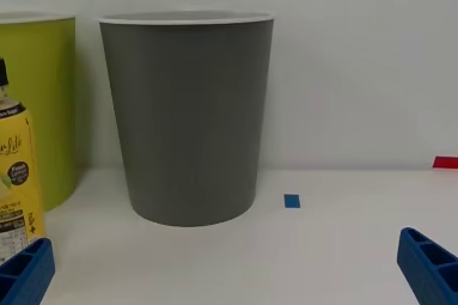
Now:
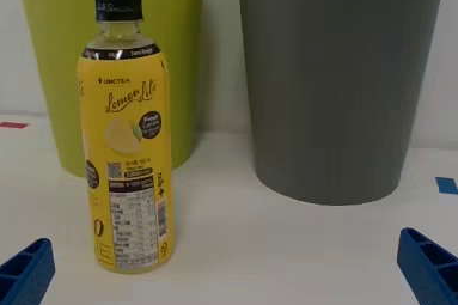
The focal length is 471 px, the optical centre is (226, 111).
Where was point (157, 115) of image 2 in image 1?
[24, 164]
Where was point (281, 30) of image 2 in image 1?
[137, 83]
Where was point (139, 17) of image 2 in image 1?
[5, 83]
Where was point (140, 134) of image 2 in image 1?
[9, 182]
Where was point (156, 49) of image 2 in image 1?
[21, 109]
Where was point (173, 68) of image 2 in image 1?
[49, 117]
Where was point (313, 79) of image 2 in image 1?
[167, 122]
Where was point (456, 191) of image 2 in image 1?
[298, 206]
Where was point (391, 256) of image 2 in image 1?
[235, 264]
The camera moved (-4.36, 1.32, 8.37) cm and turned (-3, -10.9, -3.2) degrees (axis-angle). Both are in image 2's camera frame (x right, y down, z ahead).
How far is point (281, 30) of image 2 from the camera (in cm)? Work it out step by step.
Same point in image 1: (137, 83)
Lens distortion: small
Without the rotation = (137, 83) rotated by (3, 10.9, 3.2) degrees = (230, 56)
Disparity in x = 230 - 281 = -51 px
Pixels from centre = 230 - 226 = 4 px
Depth = (focal length * move right - pixels from centre * move ahead) / disparity = (471 * (-4.36) - 4 * 8.37) / (-51) = (-2053.56 - 33.48) / (-51) = -2087.04 / (-51) = 40.9 cm
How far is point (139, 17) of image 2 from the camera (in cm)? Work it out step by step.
Same point in image 1: (5, 83)
Lens distortion: small
Without the rotation = (5, 83) rotated by (3, 10.9, 3.2) degrees = (108, 52)
Disparity in y = 52 - 17 = 35 px
Pixels from centre = 52 - 111 = -59 px
Depth = (focal length * move down - pixels from centre * move ahead) / disparity = (471 * 1.32 - (-59) * 8.37) / 35 = (621.72 - (-493.83)) / 35 = 1115.55 / 35 = 31.9 cm
